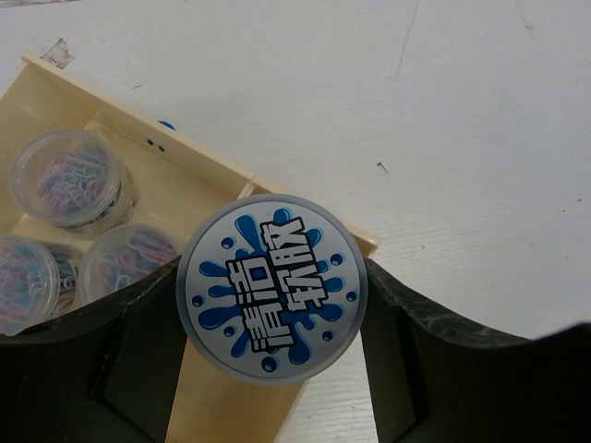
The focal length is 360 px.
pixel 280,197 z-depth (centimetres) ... 12.0
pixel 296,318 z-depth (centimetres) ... 11.8
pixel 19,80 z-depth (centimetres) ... 20.1
